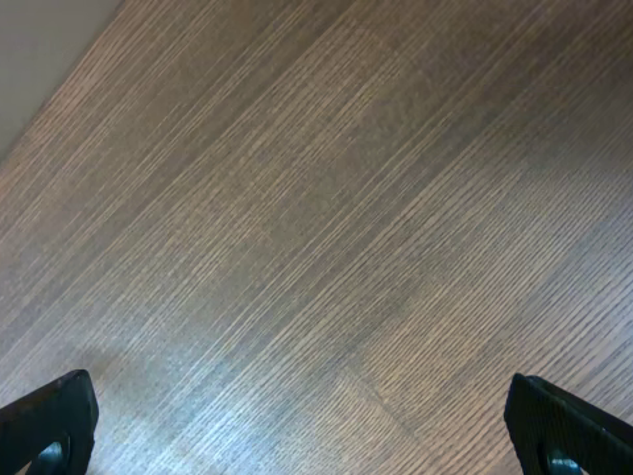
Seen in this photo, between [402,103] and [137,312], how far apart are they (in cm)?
22.4

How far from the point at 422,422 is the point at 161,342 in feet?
0.577

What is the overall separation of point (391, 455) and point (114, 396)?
0.187 metres

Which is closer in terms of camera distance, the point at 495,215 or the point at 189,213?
the point at 495,215

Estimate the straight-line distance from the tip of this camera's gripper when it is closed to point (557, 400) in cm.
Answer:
4.9

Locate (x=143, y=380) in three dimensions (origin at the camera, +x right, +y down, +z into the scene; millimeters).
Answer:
(-117, 97, 287)

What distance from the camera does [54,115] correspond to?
308 millimetres

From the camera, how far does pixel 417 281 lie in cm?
26.5

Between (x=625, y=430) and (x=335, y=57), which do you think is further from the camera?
(x=335, y=57)

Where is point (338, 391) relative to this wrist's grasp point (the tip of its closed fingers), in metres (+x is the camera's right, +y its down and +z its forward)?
(0.015, 0.062, 0.173)

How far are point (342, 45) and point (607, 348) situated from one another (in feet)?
0.807

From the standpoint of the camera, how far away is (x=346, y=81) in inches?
11.01

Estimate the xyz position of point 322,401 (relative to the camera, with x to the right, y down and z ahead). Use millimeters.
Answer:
(4, 103, 269)

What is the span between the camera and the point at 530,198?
0.848ft

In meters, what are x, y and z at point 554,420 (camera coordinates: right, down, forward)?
(0.044, 0.034, 0.079)

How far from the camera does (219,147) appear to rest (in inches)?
11.38

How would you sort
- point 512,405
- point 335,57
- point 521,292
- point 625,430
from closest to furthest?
point 625,430 → point 512,405 → point 521,292 → point 335,57

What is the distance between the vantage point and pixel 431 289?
0.865 feet

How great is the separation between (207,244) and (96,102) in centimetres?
13.4

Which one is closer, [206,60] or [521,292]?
[521,292]

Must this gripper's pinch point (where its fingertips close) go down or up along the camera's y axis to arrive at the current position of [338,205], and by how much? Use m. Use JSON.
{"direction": "up", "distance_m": 0.055}

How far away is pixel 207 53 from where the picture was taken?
29.5 cm

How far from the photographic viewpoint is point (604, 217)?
0.252 m

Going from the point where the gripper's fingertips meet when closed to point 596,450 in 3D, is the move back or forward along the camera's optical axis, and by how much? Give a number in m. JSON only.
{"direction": "back", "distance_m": 0.026}

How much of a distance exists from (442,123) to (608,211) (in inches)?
4.34

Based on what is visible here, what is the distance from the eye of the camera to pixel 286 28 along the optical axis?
0.288 meters

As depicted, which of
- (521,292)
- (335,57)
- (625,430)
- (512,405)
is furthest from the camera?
(335,57)
